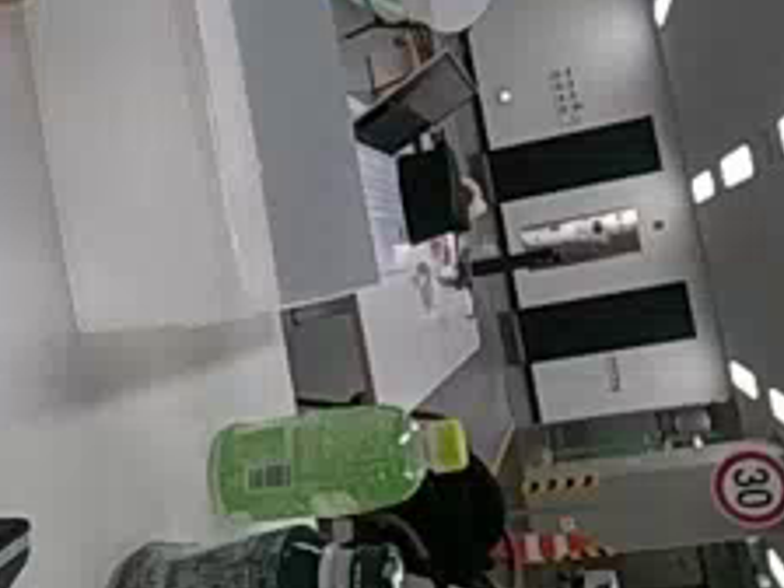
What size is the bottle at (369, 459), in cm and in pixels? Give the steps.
Real size: about 15.8 cm
Endpoints: (210, 479), (467, 447)
Size in the image = sqrt((467 - 210)^2 + (479 - 447)^2) = 259 px
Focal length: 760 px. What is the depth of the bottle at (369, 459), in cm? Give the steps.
Depth = focal length * real size / size in the image = 760 * 15.8 / 259 = 46.4 cm
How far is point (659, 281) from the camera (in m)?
8.44
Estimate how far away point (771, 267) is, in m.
6.44
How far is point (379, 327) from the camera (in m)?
1.31
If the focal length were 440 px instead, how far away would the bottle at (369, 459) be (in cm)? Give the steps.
Depth = focal length * real size / size in the image = 440 * 15.8 / 259 = 26.8 cm
